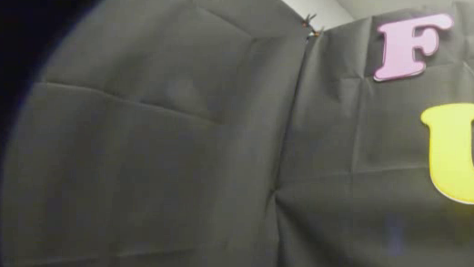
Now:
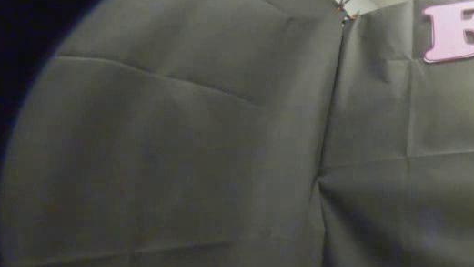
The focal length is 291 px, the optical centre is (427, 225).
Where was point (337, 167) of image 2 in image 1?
[290, 181]
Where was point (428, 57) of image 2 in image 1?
[377, 76]
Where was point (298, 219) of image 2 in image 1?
[255, 229]
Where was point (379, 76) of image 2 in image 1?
[333, 94]
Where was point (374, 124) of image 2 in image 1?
[325, 141]
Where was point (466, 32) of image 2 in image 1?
[415, 49]
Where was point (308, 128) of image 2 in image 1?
[266, 145]
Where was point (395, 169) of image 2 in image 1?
[340, 183]
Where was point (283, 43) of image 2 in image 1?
[246, 64]
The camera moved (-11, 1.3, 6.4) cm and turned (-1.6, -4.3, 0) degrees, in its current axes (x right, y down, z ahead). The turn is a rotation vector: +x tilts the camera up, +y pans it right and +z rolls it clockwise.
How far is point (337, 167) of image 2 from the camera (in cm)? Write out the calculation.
Match in image 1: (290, 181)
Lens distortion: too large to triangulate
Estimated depth ≈ 86.3 cm
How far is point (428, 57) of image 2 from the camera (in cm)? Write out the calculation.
Match in image 1: (377, 76)
Lens distortion: too large to triangulate
Estimated depth ≈ 83.0 cm
